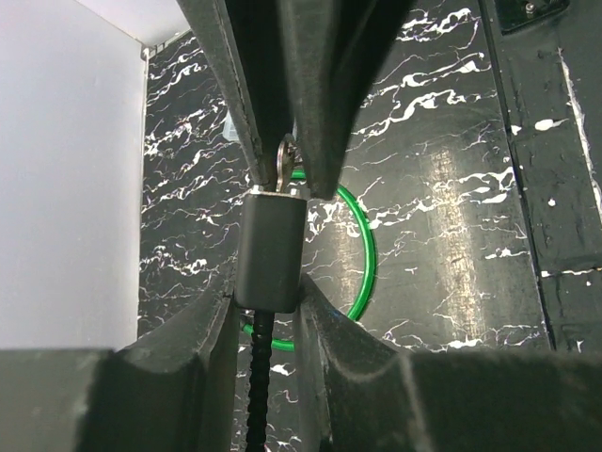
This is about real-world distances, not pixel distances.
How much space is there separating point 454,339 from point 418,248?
0.382ft

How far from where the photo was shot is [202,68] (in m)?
0.843

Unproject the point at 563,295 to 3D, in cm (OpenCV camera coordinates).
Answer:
(27.1, 7.2, 43.6)

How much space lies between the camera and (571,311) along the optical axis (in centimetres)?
43.0

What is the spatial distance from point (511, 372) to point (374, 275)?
52.6 cm

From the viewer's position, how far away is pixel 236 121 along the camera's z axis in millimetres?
116

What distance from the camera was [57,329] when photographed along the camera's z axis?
2.284 ft

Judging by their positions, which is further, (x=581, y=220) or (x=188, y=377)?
(x=581, y=220)

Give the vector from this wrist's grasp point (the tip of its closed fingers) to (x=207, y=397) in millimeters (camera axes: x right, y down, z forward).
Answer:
(-5, 14, -72)

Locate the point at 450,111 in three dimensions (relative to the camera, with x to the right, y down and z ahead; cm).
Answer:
(19.1, -14.7, 53.9)

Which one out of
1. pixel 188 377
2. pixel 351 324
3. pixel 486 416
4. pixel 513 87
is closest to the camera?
pixel 486 416

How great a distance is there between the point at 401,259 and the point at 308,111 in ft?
1.494

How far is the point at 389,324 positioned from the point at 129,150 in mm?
699

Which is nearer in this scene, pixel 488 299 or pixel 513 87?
pixel 488 299

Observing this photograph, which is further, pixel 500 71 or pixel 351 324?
pixel 500 71

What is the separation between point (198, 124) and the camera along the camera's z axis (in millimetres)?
813

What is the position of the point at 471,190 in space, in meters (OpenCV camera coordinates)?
(0.205, -0.043, 0.505)

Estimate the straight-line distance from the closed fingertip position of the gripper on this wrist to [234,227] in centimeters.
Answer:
56.8

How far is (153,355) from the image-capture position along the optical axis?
0.231 ft

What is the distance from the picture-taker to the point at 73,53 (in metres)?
0.829

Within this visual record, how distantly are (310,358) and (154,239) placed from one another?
795 mm

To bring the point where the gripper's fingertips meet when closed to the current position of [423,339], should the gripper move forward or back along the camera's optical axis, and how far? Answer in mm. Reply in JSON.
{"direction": "forward", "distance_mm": 353}

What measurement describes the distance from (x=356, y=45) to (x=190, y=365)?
3.67 inches

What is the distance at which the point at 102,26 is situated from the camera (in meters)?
0.907

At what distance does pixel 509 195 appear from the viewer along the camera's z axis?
482mm

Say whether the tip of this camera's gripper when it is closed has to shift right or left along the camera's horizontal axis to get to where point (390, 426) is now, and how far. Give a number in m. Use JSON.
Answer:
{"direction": "right", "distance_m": 0.023}

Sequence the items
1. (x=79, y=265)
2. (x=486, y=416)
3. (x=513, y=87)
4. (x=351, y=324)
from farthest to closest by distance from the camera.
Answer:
(x=79, y=265) → (x=513, y=87) → (x=351, y=324) → (x=486, y=416)
